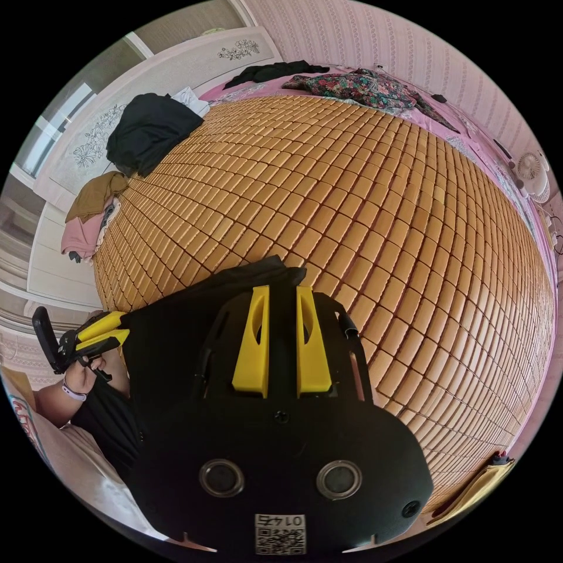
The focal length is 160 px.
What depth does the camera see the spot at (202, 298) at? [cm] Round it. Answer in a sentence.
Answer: The range from the camera to the spot at (202, 298) is 19 centimeters.
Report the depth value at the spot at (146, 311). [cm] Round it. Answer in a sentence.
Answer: The spot at (146, 311) lies at roughly 21 centimeters from the camera.
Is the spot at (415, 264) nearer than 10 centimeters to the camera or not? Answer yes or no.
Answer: No
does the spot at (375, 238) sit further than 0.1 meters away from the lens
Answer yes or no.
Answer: Yes
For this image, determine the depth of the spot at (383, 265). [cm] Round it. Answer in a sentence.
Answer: The range from the camera to the spot at (383, 265) is 17 centimeters.
